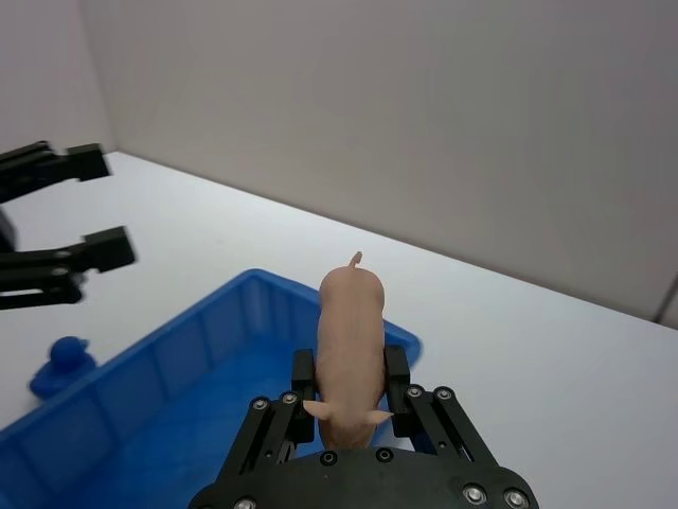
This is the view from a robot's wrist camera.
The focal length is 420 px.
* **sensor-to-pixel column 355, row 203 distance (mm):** 592
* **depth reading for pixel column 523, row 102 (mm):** 416
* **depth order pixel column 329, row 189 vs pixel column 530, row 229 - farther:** pixel column 329, row 189
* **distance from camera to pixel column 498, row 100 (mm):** 429
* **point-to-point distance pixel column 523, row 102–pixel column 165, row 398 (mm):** 430
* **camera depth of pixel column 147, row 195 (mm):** 681
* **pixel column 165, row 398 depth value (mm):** 334
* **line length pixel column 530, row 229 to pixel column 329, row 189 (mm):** 275
